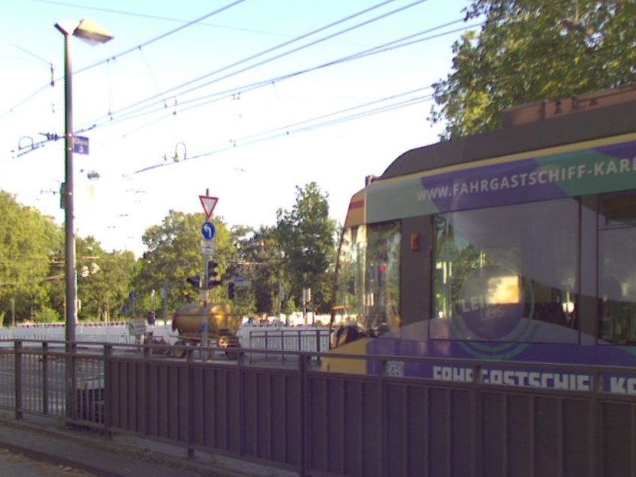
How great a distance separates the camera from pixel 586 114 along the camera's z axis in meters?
7.23

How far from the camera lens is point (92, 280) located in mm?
76387

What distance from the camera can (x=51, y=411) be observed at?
9.37 m

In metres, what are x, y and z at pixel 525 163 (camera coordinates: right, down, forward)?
(1.88, -0.65, 7.33)

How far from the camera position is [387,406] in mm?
4893

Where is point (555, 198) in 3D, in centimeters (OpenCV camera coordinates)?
(208, -33, 711)

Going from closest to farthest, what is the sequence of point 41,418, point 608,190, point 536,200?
point 608,190
point 536,200
point 41,418

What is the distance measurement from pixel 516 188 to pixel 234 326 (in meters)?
19.3

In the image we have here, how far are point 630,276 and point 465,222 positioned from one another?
166 centimetres

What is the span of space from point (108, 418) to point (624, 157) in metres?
5.20

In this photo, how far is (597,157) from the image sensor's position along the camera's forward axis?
6.88 meters

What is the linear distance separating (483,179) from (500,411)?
3637 mm

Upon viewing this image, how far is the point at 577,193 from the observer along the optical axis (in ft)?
22.8

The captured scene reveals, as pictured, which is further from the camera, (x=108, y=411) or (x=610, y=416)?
(x=108, y=411)

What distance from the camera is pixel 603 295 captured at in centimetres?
669

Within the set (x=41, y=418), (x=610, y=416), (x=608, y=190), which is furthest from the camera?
(x=41, y=418)

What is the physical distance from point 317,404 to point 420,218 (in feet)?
10.6

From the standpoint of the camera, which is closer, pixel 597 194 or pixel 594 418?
pixel 594 418

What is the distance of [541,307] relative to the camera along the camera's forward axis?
711 centimetres

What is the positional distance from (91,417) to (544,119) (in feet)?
17.2

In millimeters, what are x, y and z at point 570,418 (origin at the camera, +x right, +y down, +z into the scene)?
(1301, 919, 4071)

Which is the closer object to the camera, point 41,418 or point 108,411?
point 108,411

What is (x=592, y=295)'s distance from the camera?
676 cm
